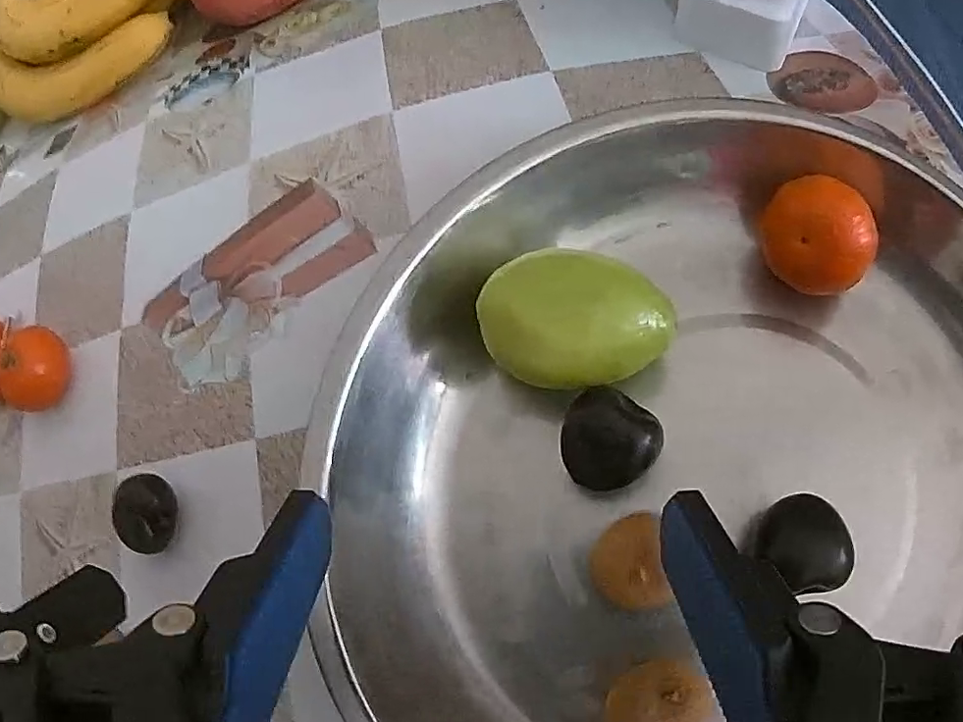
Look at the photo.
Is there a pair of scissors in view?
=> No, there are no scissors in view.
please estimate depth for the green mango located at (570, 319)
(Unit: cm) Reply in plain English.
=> I'd estimate 15.2 centimeters.
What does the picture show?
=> A gripper with blue-lined jaws is over a round metal tray holding green, orange, dark and brown fruit-like items, on a checkered tablecloth with bananas in one corner.
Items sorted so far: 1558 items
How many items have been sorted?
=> 1558 items have been sorted so far.
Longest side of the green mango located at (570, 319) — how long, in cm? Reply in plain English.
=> That's around 5.4 centimeters.
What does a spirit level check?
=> A spirit level checks whether a surface is level or plumb.
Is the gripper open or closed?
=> The gripper is open.
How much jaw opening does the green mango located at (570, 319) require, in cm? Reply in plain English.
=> It's about 3.8 centimeters across.
